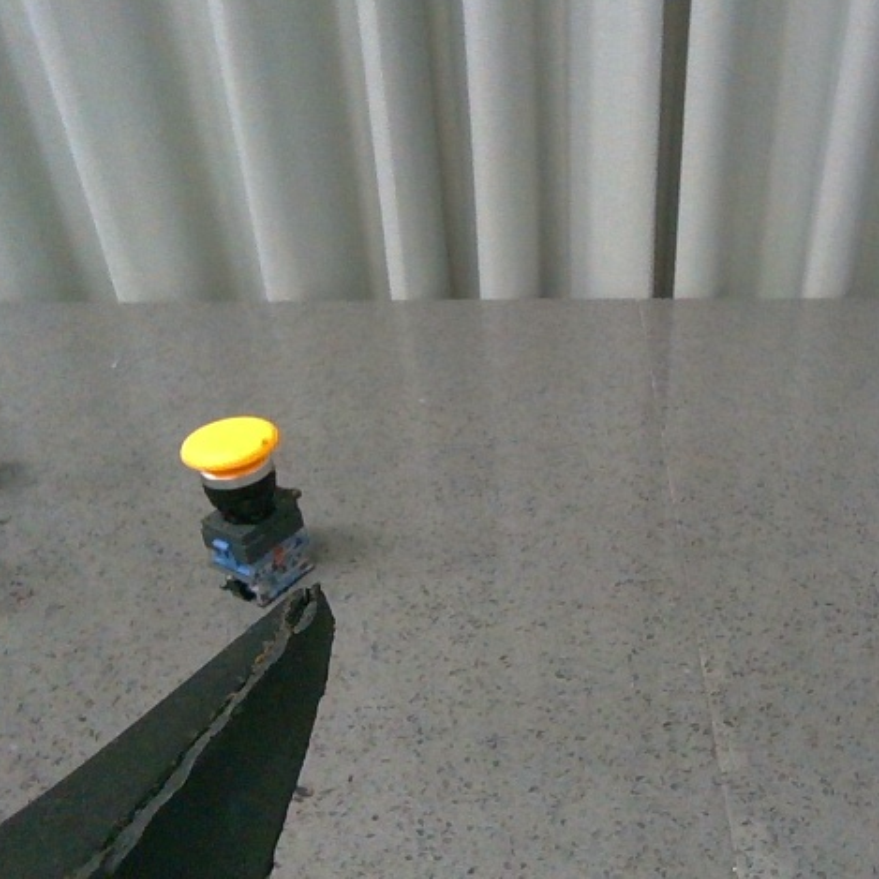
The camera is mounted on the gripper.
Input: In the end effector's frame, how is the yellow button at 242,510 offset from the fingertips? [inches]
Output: 5.3 in left, 4.3 in down, 6.9 in forward
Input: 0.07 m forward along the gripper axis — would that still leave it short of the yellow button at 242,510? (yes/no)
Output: yes
